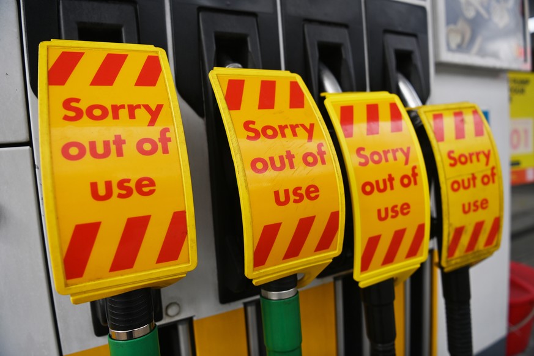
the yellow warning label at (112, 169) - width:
13 centimeters.
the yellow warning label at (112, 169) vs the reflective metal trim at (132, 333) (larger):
The yellow warning label.
